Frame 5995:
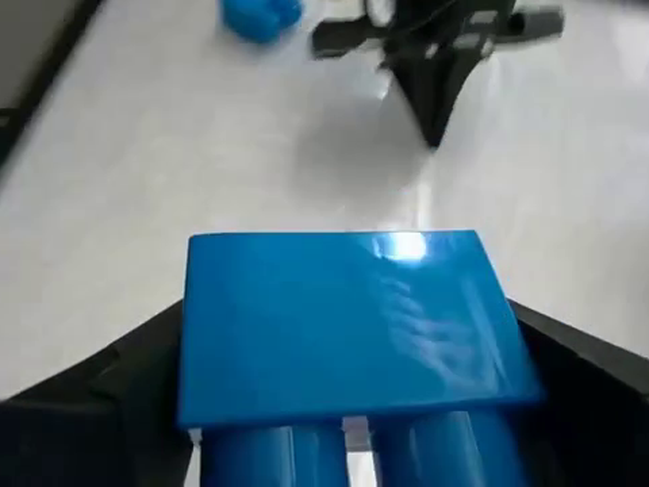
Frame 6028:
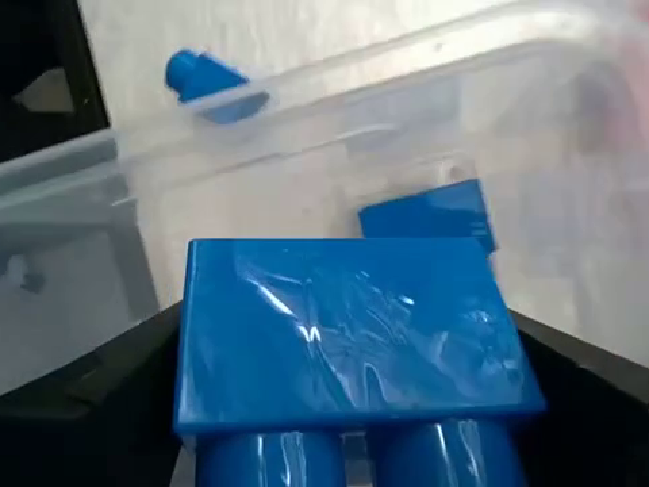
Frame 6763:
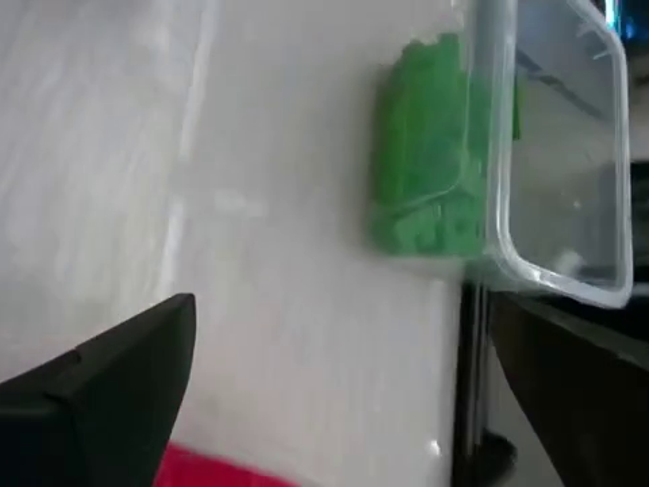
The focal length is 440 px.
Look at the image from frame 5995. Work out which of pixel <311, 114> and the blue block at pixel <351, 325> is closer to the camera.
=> blue block at pixel <351, 325>
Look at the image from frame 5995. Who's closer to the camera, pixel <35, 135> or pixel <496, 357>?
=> pixel <496, 357>
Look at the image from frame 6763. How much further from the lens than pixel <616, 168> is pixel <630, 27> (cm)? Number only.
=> 224
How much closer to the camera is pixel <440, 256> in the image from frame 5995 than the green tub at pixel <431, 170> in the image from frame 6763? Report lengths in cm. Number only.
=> 28
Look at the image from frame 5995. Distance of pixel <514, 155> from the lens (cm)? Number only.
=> 40
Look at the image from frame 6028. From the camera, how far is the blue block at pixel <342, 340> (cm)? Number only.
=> 7
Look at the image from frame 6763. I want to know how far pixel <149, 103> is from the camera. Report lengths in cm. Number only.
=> 30
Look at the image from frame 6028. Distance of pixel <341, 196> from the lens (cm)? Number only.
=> 27
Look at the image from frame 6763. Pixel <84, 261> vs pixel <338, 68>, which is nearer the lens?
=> pixel <84, 261>
